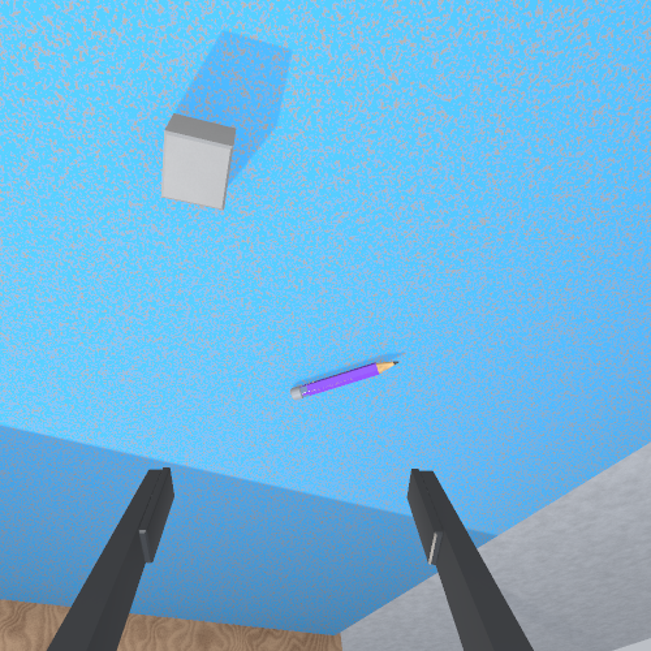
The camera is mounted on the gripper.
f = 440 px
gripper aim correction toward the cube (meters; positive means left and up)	(0.044, 0.090)
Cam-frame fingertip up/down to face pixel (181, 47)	up
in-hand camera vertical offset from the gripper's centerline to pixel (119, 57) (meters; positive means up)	0.133
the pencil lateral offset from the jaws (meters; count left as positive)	-0.039
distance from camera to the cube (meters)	0.209
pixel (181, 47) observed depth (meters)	0.204
